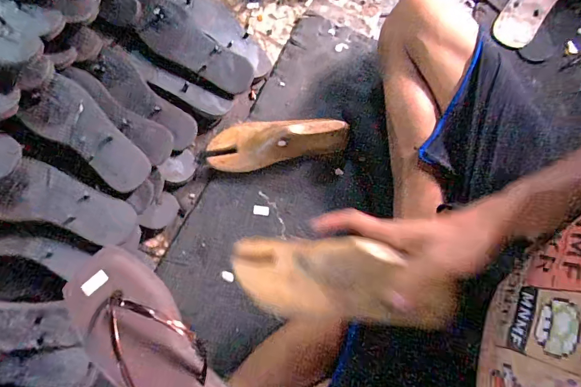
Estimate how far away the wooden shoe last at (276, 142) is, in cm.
56.8
